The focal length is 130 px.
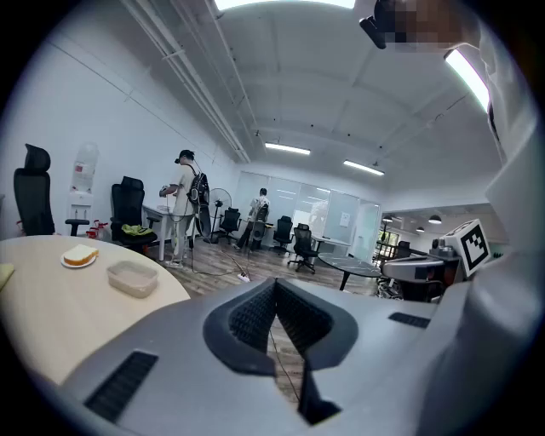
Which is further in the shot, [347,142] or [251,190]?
[251,190]

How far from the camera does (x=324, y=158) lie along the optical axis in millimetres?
4142

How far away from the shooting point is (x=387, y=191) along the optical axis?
4.016 metres

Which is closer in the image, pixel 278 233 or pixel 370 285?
pixel 370 285

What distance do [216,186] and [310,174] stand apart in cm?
303.5

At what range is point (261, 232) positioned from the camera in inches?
115.11

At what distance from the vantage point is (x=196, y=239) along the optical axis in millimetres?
2877

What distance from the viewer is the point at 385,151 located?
117.24 inches

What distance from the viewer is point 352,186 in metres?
4.098

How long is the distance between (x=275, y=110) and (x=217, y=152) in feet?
6.190

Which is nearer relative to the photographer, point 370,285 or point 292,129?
point 370,285

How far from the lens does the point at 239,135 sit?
3517mm

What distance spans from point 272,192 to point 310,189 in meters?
1.288

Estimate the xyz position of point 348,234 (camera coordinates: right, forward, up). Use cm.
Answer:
(266.4, 411.0, -59.3)

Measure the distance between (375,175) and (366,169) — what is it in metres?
1.802

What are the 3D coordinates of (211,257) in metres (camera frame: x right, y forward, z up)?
(-1.155, 2.208, -0.748)

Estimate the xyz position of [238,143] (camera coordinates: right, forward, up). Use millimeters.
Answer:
(-900, 3022, 1957)

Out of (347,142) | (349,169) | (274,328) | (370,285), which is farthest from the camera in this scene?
(349,169)

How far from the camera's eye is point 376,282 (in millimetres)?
2508

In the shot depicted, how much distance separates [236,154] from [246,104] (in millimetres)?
1827

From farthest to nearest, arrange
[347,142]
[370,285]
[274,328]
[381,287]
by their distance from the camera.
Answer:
[347,142] → [370,285] → [381,287] → [274,328]

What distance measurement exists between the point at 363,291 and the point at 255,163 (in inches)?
186.77

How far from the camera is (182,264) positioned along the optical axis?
1644 millimetres
